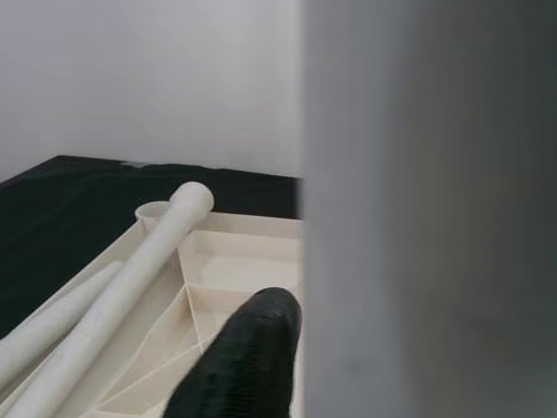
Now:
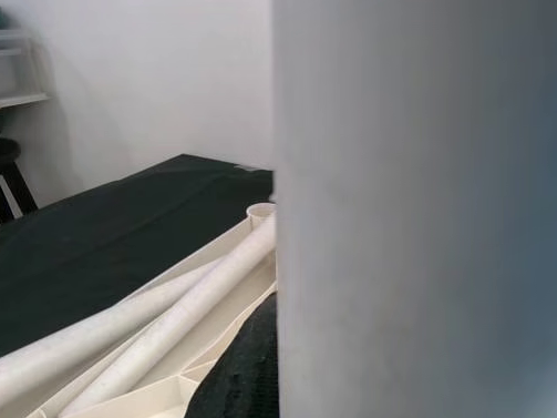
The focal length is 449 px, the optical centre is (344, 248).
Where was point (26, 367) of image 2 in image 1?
out of view
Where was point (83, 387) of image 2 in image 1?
out of view
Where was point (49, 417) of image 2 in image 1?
out of view
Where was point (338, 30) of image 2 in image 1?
out of view
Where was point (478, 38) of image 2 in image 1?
out of view
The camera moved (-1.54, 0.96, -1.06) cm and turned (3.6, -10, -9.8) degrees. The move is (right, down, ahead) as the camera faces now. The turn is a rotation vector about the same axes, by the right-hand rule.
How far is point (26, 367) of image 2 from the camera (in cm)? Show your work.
Same point in image 1: out of view, so can't triangulate
Depth by eye ≈ 38.4 cm
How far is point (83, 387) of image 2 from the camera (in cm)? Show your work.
Same point in image 1: out of view, so can't triangulate
Depth by eye ≈ 35.4 cm
